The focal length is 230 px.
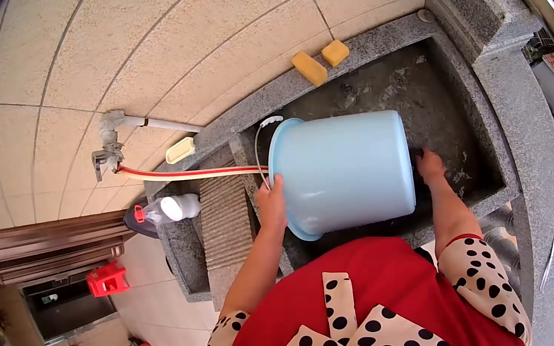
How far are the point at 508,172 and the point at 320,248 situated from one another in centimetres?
60.2

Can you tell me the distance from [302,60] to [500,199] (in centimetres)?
61.3

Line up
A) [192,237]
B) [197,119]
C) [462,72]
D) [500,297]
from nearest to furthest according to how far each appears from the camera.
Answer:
[500,297]
[462,72]
[197,119]
[192,237]

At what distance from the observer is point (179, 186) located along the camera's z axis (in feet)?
3.692

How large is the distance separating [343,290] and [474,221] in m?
0.264

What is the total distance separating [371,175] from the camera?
46.9 centimetres

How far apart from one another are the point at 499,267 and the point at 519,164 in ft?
1.175

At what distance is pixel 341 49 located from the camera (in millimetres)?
497

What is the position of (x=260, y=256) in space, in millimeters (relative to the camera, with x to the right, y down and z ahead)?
(-33, 153, 409)

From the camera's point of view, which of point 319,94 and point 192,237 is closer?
point 319,94

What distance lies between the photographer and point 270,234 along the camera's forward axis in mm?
430

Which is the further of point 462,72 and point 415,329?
point 462,72

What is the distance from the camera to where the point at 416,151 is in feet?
2.002

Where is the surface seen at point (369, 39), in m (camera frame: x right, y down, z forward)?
(0.226, -0.351, 0.494)

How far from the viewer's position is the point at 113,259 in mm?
2645

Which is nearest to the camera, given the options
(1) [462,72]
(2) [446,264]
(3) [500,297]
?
(3) [500,297]

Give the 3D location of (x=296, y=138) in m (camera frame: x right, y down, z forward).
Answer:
(0.047, -0.085, 0.560)

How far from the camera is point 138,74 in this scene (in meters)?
0.386

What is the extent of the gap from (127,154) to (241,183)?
413 millimetres

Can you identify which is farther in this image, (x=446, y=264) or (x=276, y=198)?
(x=276, y=198)

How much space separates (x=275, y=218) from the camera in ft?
1.473

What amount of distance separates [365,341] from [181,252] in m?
0.926

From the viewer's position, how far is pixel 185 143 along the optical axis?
2.360 feet
